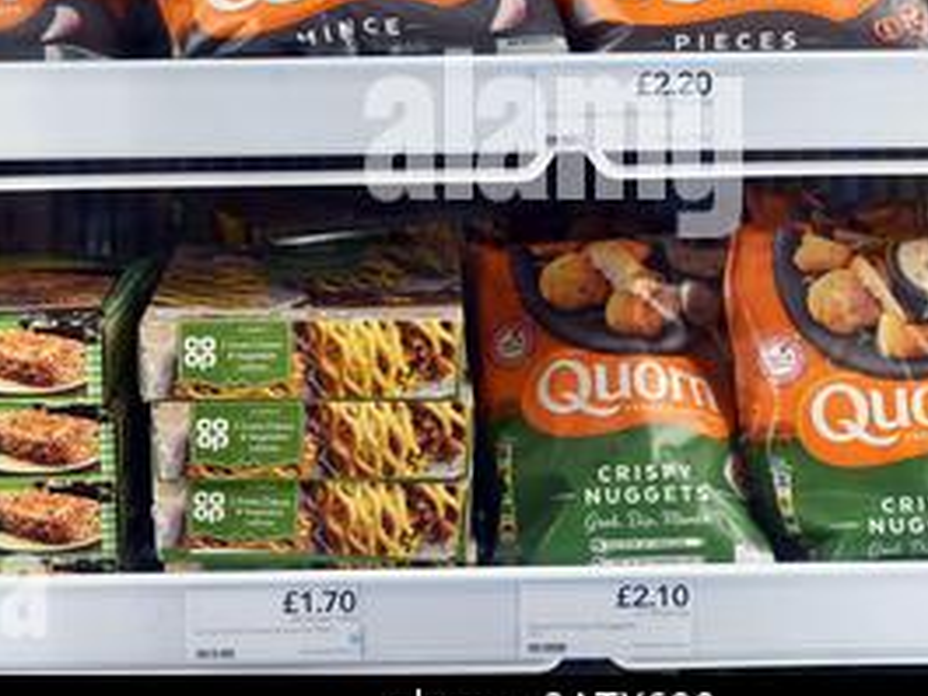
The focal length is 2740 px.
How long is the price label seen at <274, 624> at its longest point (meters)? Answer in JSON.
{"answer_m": 0.08}

